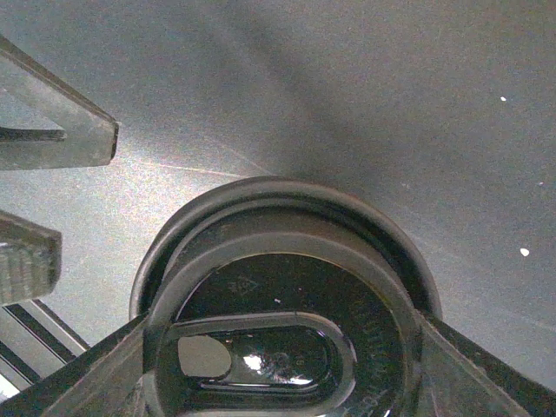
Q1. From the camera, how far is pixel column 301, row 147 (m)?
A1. 0.177 meters.

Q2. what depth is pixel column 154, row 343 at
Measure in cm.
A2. 8.1 centimeters.

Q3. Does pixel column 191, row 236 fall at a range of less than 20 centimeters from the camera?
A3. Yes.

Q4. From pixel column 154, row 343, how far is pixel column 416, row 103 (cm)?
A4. 15.7 centimeters.

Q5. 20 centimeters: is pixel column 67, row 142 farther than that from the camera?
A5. No.

